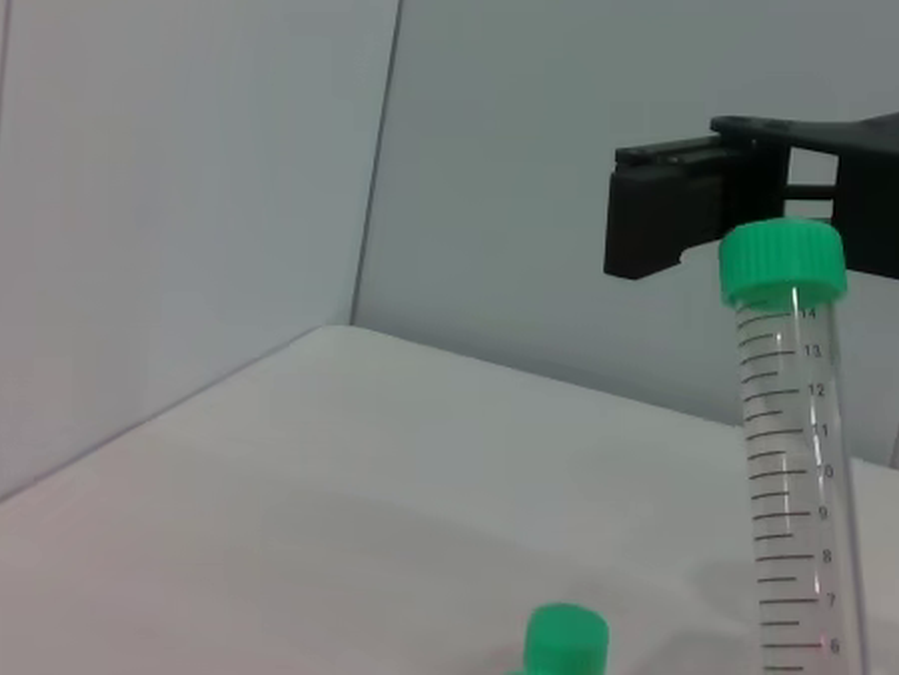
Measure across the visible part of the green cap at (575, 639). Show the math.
True span: about 2.0 cm
Edge pixels: (526, 639), (608, 639)
Apparent span = 608 - 526 = 82 px
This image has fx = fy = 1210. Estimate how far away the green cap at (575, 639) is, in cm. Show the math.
Distance from the camera = focal length * true span / apparent span = 1210 * 2.0 / 82 = 29.5 cm
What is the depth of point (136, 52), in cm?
55.7
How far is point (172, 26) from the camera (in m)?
0.580
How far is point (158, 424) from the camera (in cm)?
65.1
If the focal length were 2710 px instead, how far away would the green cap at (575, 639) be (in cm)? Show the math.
Distance from the camera = focal length * true span / apparent span = 2710 * 2.0 / 82 = 66.1 cm
